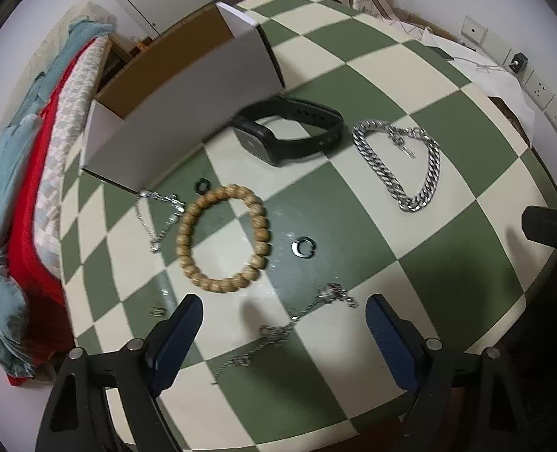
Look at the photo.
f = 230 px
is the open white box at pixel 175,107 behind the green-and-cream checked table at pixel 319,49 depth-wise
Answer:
No.
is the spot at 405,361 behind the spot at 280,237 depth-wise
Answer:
No.
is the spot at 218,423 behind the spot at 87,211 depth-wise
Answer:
No.
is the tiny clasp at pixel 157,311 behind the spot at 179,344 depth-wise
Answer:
Yes.
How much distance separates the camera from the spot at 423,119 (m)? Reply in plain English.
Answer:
Its depth is about 0.141 m.
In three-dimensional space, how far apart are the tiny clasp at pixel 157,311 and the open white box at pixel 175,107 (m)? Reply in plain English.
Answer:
It comes to 0.164 m.
